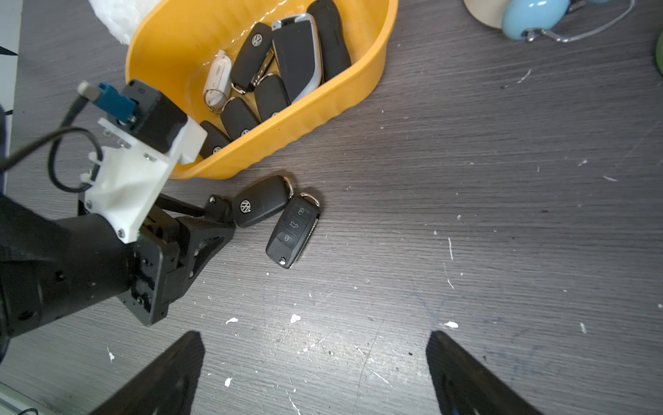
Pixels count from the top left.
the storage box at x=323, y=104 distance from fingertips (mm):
153
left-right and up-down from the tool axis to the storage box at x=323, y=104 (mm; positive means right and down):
-1, -74
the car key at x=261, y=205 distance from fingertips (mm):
158
